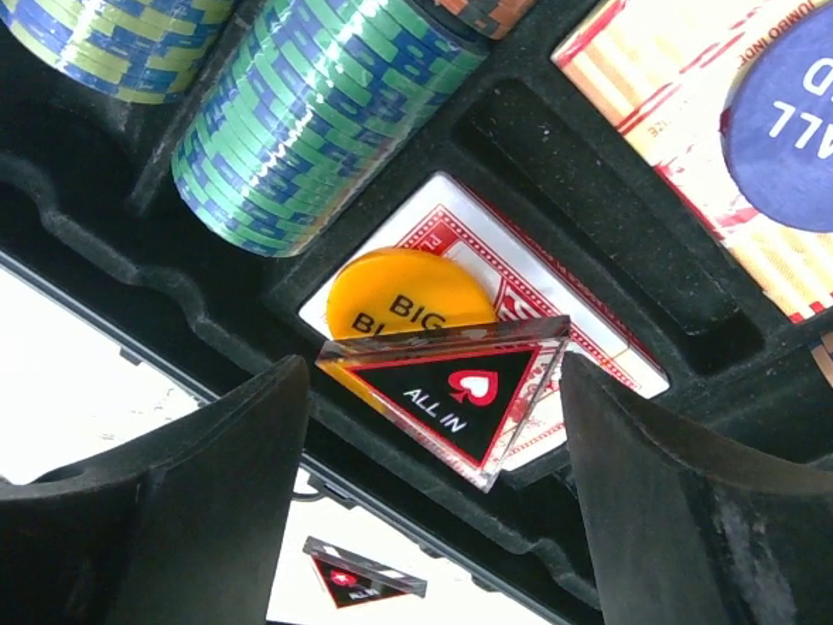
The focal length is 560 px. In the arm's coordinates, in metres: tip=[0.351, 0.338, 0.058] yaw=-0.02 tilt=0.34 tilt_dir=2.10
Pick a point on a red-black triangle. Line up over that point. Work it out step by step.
Red-black triangle: pixel (350, 587)
Spot straight below the gripper: (438, 357)
Offset right in the picture ≈ -0.065 m
Offset up in the picture ≈ -0.204 m
Picture right, in the arm's axes = (cos(yaw), sin(yaw)) = (cos(-0.02), sin(-0.02)) = (1.000, -0.020)
Picture up, in the arm's axes = (-sin(yaw), cos(yaw)) = (0.020, 1.000)
Move = offset right × picture right + offset up × picture up = -0.065 × (1.000, -0.020) + (-0.204) × (0.020, 1.000) = (-0.069, -0.203) m
New position = tip + move = (0.351, 0.338) + (-0.069, -0.203) = (0.282, 0.135) m
Distance to move = √((-0.069)² + (-0.203)²) = 0.214 m
Already lined up (within 0.02 m)? 0.214 ≥ 0.02, so no
